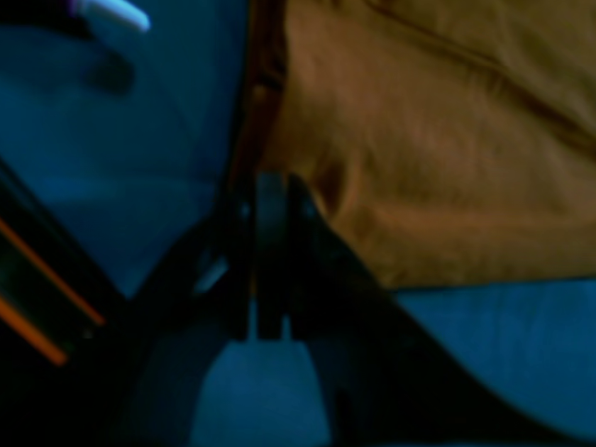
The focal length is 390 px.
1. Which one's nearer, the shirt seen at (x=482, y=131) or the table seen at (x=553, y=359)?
the shirt
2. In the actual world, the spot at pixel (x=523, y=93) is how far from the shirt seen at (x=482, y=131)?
2.9 centimetres
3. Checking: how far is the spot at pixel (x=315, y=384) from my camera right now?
15.6 centimetres
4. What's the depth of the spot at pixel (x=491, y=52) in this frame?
17.1 centimetres
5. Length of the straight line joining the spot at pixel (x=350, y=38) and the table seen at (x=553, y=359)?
20.3 centimetres
